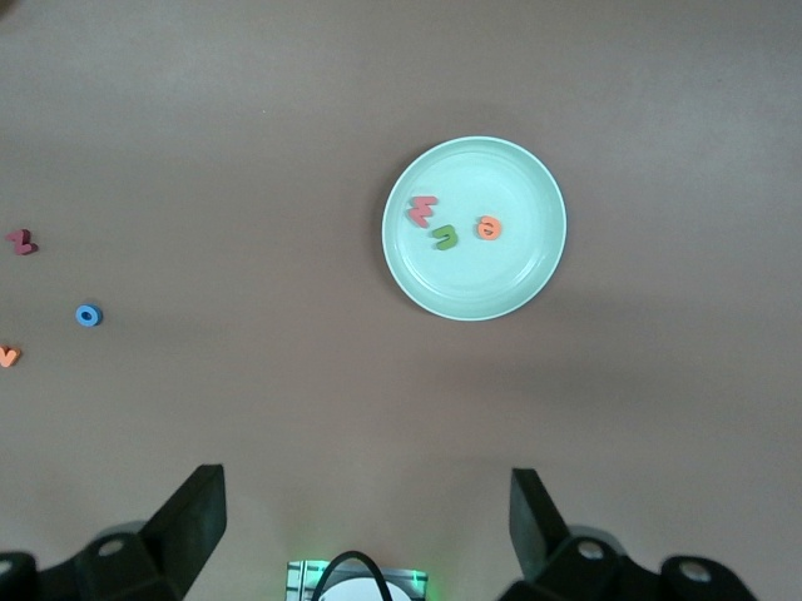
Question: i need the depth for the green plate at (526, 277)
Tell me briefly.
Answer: Depth: 54.8 centimeters.

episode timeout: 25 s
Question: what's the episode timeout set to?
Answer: The episode timeout is 25 s.

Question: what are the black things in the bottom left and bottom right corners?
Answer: They look like the robot's gripper fingers or arms.

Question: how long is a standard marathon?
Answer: About 42.2 km

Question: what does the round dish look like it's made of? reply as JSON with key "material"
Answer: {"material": "plastic"}

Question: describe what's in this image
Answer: A mint green plate holding three small colored pieces shaped like letters or numbers sits on a plain grey-brown surface, with three more small pieces at the left and black robot parts along the bottom edge.

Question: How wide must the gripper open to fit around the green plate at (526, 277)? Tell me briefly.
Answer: Probably around 19.8 centimeters.

